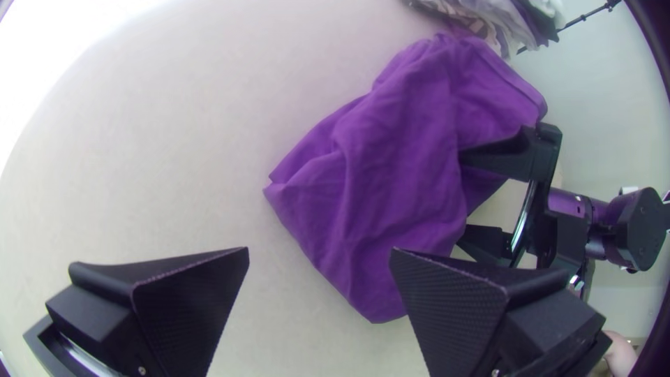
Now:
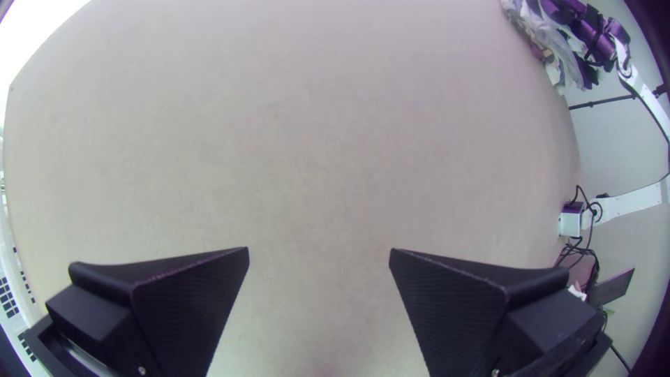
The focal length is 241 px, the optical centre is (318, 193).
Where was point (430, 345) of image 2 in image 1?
on the gripper
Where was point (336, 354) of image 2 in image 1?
out of view
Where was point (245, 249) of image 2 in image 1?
on the gripper
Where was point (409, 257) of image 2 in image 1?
on the gripper
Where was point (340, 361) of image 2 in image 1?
out of view
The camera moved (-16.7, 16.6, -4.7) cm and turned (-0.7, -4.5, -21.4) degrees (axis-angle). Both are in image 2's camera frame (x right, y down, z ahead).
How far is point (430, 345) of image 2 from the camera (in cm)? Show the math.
Same point in image 1: it moves with the camera, so can't triangulate
Estimated depth ≈ 6.9 cm
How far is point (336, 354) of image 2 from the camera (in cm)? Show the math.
Same point in image 1: out of view, so can't triangulate
Estimated depth ≈ 20.8 cm
